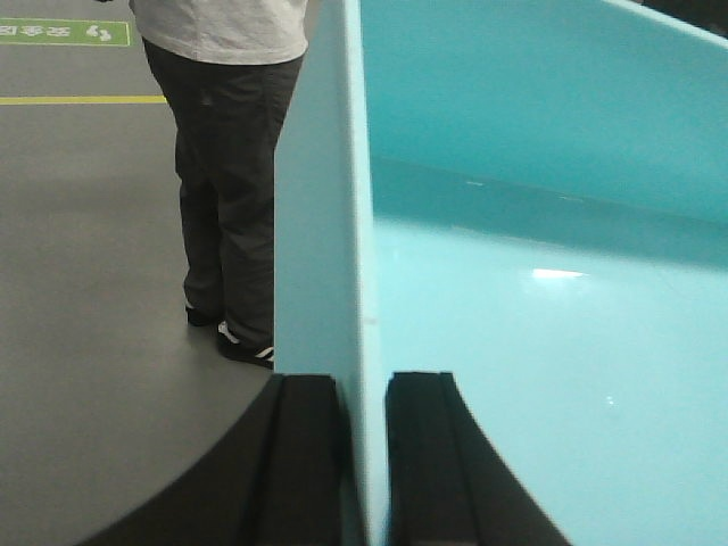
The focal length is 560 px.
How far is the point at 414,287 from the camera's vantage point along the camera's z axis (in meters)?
0.235

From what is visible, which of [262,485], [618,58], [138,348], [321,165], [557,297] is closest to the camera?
[262,485]

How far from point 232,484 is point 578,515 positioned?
0.183 m

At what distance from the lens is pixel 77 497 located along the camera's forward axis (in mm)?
1156

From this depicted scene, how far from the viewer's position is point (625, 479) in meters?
0.229

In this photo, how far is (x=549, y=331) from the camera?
0.812 feet

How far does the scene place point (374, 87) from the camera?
0.730 ft

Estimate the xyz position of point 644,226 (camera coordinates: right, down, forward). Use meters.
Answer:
(0.150, -0.011, 0.291)

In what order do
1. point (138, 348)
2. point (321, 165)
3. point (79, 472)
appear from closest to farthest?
point (321, 165), point (79, 472), point (138, 348)

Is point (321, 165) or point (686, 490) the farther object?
point (686, 490)

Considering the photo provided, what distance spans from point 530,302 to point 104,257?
167.5cm

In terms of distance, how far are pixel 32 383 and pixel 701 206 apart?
1436 mm

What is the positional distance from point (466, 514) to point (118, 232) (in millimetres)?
1895

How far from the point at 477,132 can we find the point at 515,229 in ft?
0.164

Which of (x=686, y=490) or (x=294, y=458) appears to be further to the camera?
(x=686, y=490)

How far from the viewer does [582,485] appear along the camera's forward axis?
220 millimetres

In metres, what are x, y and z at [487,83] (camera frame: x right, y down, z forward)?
(0.053, -0.064, 0.220)

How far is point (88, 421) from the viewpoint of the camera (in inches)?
50.70

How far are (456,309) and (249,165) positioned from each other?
2.718ft

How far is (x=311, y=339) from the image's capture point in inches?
6.02

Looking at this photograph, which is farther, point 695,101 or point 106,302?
point 106,302

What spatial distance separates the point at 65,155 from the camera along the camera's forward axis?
213.8cm

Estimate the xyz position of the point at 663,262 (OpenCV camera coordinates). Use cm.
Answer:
(15.6, 0.7, 28.5)
